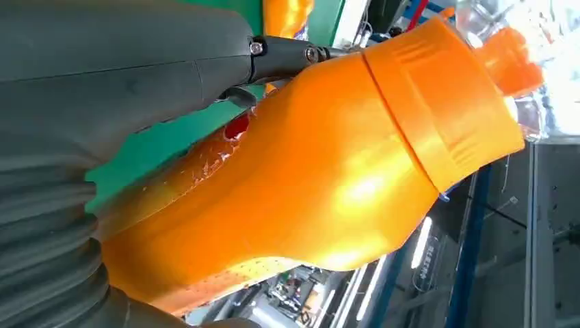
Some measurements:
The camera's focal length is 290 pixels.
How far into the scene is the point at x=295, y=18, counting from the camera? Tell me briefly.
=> In this image, the depth of the point at x=295, y=18 is roughly 15.3 inches.
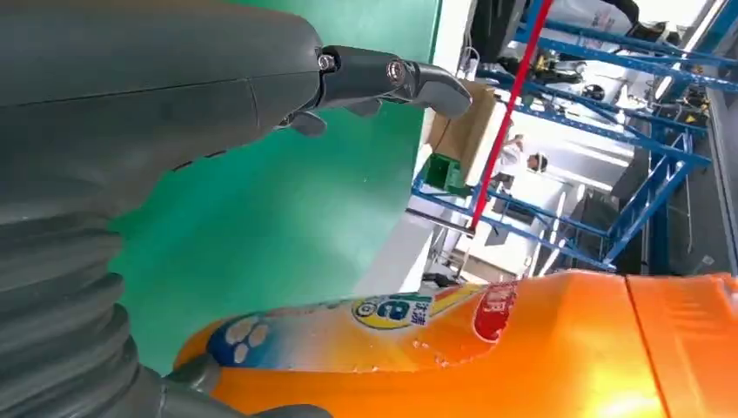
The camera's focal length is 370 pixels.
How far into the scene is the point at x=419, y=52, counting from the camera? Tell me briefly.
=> In this image, the depth of the point at x=419, y=52 is roughly 26.9 inches.
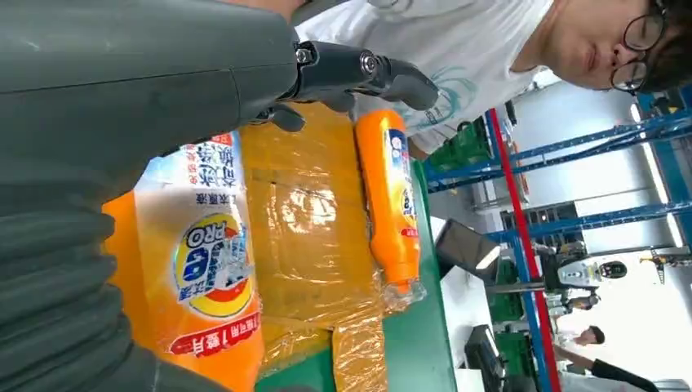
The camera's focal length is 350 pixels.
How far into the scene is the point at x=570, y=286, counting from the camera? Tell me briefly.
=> In this image, the depth of the point at x=570, y=286 is roughly 105.4 inches.
